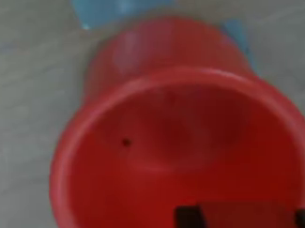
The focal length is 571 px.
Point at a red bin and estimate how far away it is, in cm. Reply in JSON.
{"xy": [182, 144], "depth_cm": 27.4}
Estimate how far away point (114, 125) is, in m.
0.266
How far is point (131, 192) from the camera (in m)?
0.260
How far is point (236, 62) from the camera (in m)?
0.209
